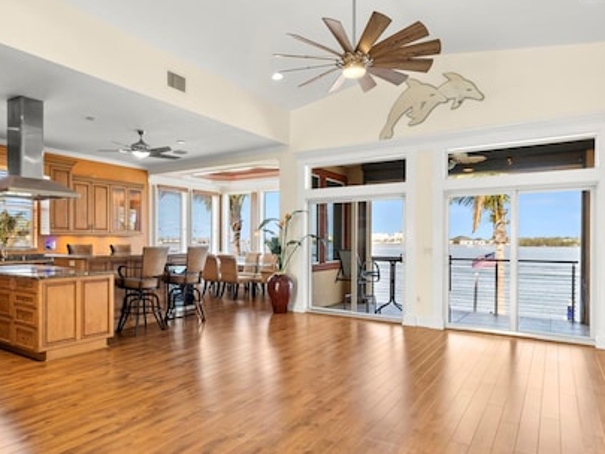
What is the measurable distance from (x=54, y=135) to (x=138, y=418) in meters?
5.68

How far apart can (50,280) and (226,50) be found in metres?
3.34

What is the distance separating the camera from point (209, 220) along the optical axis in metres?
11.6

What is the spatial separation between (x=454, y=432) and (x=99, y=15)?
4.93m

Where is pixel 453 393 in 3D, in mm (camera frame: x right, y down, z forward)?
(1241, 1384, 3477)

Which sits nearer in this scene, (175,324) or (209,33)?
(209,33)

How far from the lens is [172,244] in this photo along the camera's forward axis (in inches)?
410

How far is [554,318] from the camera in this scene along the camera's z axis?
6.11 m

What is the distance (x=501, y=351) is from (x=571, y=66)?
351cm

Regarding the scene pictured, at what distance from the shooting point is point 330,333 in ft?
18.7

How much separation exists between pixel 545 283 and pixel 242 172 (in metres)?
7.59

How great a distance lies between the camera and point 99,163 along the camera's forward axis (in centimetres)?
875

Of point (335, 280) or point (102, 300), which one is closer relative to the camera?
point (102, 300)

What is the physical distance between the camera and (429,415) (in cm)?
302

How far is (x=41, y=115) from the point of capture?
5.20 meters

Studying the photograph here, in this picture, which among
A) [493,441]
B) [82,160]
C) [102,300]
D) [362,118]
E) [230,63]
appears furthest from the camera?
[82,160]

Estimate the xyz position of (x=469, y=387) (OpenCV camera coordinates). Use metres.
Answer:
(1.43, 1.39, 3.62)

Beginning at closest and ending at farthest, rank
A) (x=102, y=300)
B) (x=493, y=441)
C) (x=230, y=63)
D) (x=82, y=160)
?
(x=493, y=441) < (x=102, y=300) < (x=230, y=63) < (x=82, y=160)

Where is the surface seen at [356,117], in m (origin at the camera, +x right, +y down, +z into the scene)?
(0.84, -1.72, 6.85)

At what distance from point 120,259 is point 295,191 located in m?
3.13

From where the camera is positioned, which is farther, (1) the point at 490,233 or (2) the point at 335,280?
(2) the point at 335,280

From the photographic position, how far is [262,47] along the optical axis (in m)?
5.32

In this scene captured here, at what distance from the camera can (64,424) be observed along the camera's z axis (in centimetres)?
277
